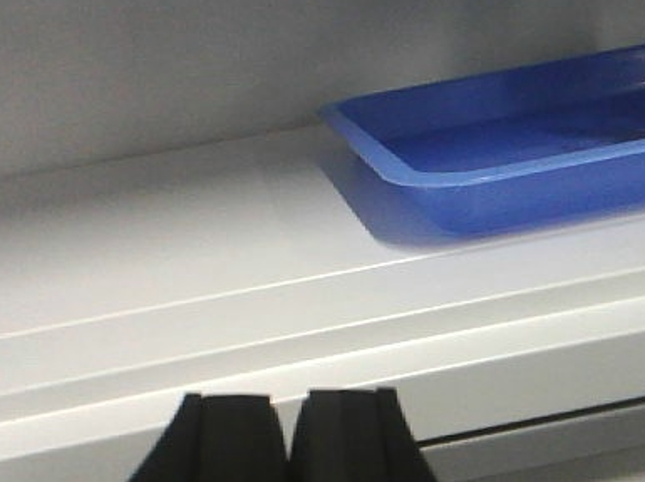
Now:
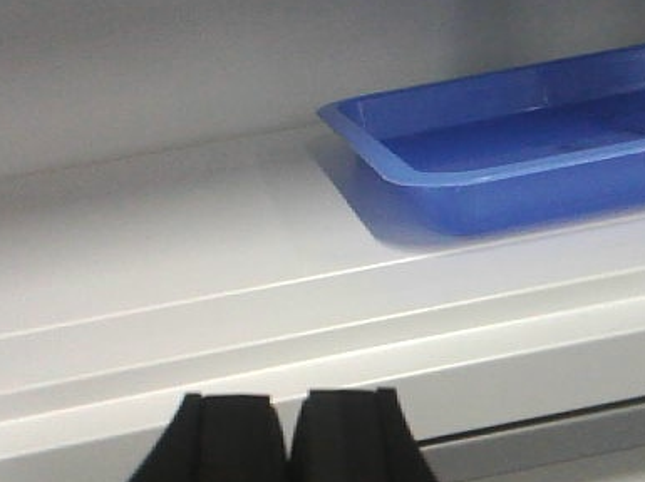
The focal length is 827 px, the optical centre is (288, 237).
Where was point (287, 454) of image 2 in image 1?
on the gripper
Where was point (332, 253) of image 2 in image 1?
[332, 253]
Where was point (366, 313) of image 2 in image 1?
[366, 313]
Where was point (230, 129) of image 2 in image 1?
[229, 129]
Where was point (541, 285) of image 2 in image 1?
[542, 285]
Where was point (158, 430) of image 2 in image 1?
[157, 431]
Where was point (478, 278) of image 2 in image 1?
[478, 278]
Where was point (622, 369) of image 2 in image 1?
[623, 369]
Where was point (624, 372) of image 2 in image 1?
[625, 372]
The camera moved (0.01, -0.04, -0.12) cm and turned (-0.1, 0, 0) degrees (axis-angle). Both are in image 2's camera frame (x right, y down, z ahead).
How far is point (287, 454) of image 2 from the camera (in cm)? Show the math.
Match in image 1: it moves with the camera, so can't triangulate
Depth by eye: about 10.0 cm
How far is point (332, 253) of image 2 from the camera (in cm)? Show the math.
Match in image 1: (332, 253)
Lens distortion: small
Corrected for the turn = (332, 253) rotated by (0.1, 0, 0) degrees = (332, 252)
Shift in y = 252 - 253 = -1 px, too small to triangulate
Depth by eye: about 35.0 cm
